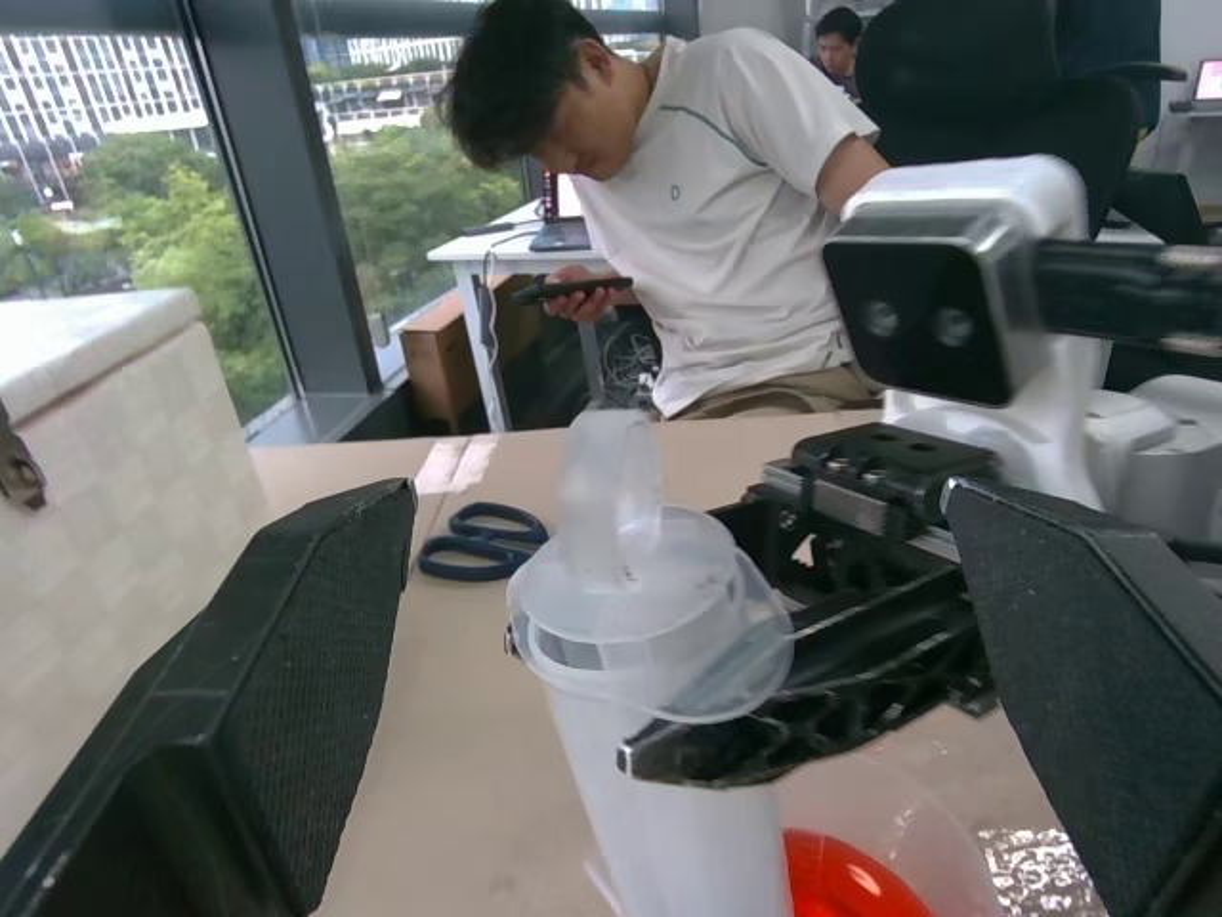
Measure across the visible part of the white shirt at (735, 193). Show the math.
Real span ≈ 43.8 cm
Endpoints: (690, 45), (791, 374)
Span in pixels = √((791 − 690)² + (374 − 45)²) = 344 px
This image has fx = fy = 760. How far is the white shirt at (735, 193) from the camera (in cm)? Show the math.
Distance = focal length × real span / span in pixels = 760 × 43.8 / 344 = 96.8 cm
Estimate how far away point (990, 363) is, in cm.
13.9
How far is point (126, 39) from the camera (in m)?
1.138
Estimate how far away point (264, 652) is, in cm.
6.1
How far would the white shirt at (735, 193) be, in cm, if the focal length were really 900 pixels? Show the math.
Distance = focal length × real span / span in pixels = 900 × 43.8 / 344 = 114.6 cm
